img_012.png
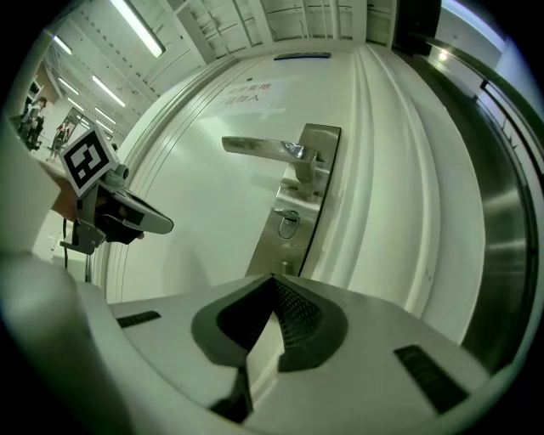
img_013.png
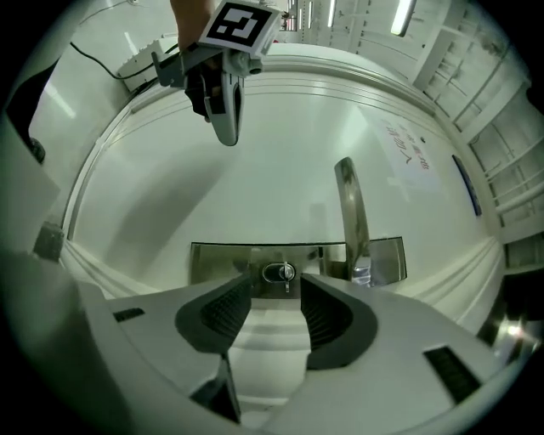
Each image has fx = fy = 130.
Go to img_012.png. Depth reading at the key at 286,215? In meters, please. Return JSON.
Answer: {"answer_m": 0.177}
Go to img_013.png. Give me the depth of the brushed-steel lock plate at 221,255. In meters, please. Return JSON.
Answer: {"answer_m": 0.167}
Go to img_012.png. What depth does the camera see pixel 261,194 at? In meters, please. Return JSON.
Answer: {"answer_m": 0.207}
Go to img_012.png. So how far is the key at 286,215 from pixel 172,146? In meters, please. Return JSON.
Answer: {"answer_m": 0.490}
